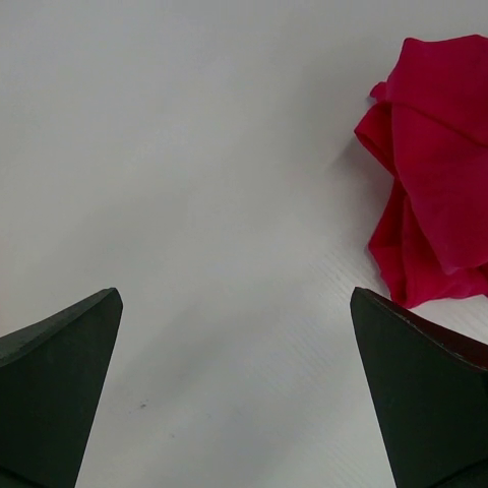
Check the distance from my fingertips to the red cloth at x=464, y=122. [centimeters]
Around 19.8 centimeters to the red cloth at x=464, y=122.
